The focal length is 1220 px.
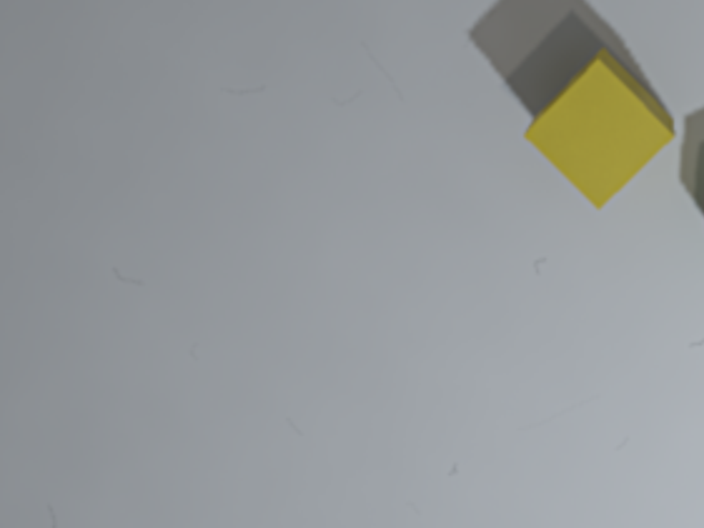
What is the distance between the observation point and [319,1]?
373 mm

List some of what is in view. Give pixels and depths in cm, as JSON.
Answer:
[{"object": "block", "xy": [600, 128], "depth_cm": 33.4}]

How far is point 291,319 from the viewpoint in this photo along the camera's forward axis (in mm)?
404

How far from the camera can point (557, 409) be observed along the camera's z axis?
391 millimetres

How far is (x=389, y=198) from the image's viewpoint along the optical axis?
38.5 cm

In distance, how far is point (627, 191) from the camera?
366 mm

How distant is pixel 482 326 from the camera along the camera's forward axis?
38.9 centimetres
